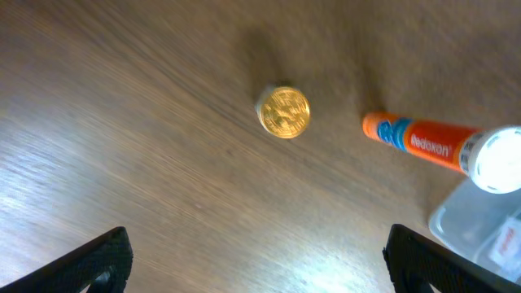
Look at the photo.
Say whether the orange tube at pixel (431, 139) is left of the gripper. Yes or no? no
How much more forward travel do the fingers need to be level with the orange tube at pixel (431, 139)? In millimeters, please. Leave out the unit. 81
